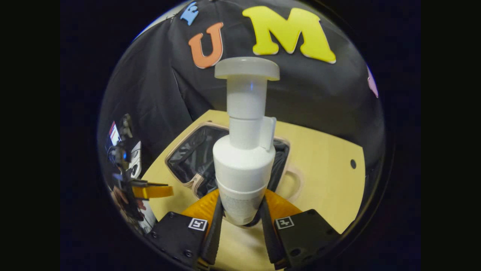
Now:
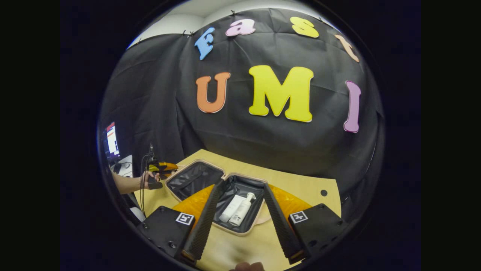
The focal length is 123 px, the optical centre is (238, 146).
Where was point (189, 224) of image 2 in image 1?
on the gripper
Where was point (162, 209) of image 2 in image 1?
on the gripper
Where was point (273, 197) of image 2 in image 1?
on the gripper
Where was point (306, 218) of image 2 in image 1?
on the gripper
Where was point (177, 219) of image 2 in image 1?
on the gripper
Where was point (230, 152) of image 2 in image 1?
hidden
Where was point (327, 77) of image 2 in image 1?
out of view
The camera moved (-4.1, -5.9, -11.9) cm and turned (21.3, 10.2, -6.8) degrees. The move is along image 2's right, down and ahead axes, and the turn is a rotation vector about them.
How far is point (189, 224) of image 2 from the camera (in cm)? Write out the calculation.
Same point in image 1: it moves with the camera, so can't triangulate
Depth by eye ≈ 6.2 cm
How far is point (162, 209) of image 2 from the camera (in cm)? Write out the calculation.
Same point in image 1: it moves with the camera, so can't triangulate
Depth by eye ≈ 7.1 cm
